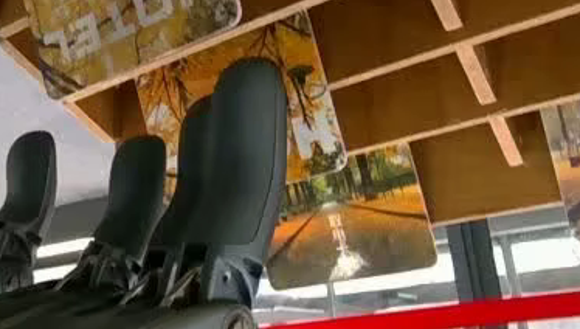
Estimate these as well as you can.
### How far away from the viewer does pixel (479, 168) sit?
8.2 inches

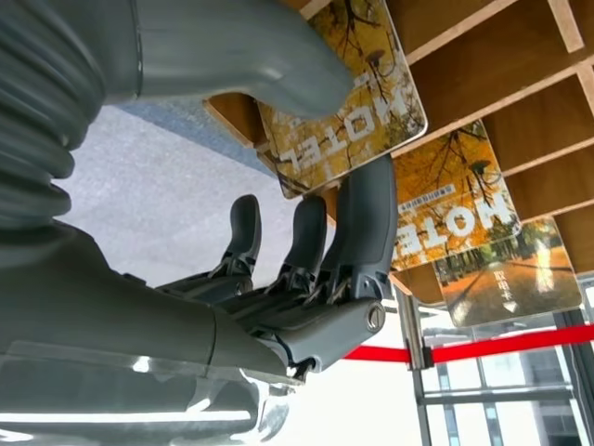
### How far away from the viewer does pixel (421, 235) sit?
6.0 inches

